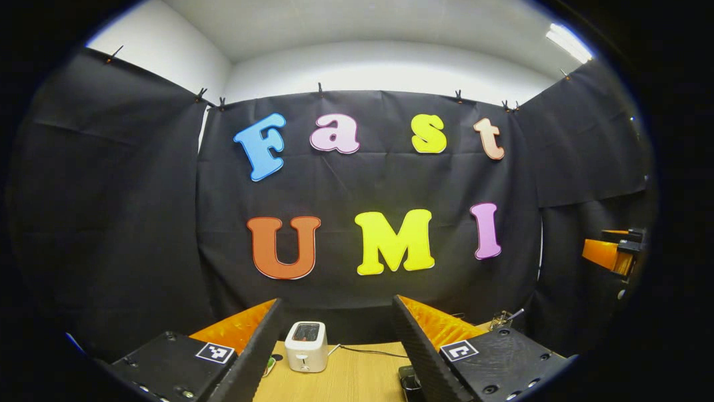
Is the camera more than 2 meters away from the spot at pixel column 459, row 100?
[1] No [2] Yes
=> [1] No
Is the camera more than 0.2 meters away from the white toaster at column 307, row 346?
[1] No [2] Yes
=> [2] Yes
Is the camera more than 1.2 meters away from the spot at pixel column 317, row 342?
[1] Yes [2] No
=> [2] No
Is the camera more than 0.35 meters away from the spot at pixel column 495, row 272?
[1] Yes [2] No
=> [1] Yes
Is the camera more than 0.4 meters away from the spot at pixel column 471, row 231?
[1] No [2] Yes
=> [2] Yes
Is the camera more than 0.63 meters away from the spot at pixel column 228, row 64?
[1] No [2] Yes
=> [2] Yes
